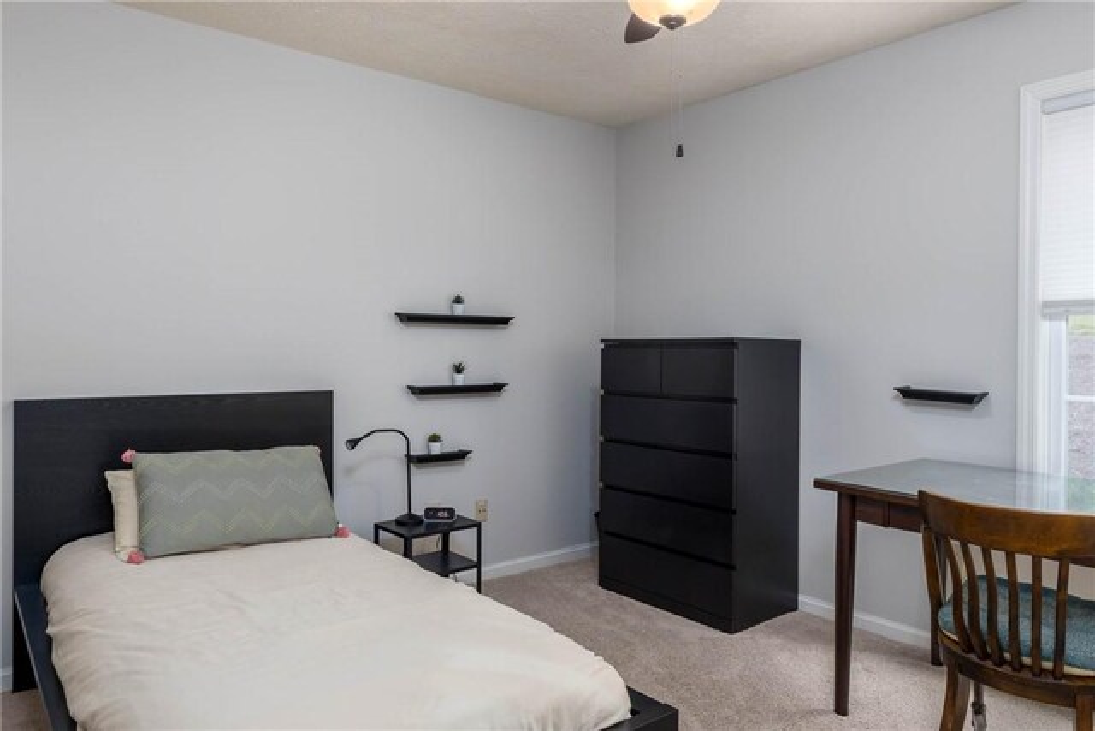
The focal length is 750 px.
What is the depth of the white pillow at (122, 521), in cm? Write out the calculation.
Edge pixels: (119, 469), (131, 561)
Actual size ≈ 33.1 cm
Size in the image = √((131 - 119)² + (561 - 469)²) = 93 px
Depth = focal length × actual size / size in the image = 750 × 33.1 / 93 = 266.9 cm
